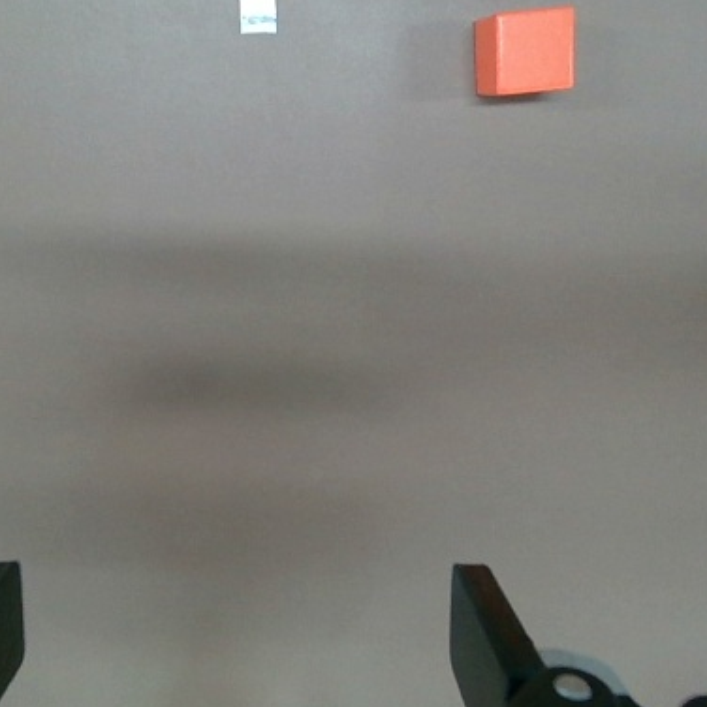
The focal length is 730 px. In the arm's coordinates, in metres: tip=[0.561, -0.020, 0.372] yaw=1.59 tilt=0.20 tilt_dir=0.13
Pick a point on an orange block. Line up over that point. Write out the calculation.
Orange block: at (523, 47)
Going straight down, the gripper lands at: (257, 242)
Offset right in the image ≈ 0.170 m
Offset up in the image ≈ 0.129 m
Image right, in the arm's axes = (cos(yaw), sin(yaw)) = (cos(1.59), sin(1.59)) = (-0.019, 1.000)
Image up, in the arm's axes = (-sin(yaw), cos(yaw)) = (-1.000, -0.019)
Move = offset right · image right + offset up · image up = 0.170 · (-0.019, 1.000) + 0.129 · (-1.000, -0.019) = (-0.132, 0.168) m
Goal = tip + move = (0.561, -0.020) + (-0.132, 0.168) = (0.429, 0.148) m
Distance to move = √((-0.132)² + 0.168²) = 0.214 m
Lined up before moving (within 0.02 m)? 0.214 ≥ 0.02, so no
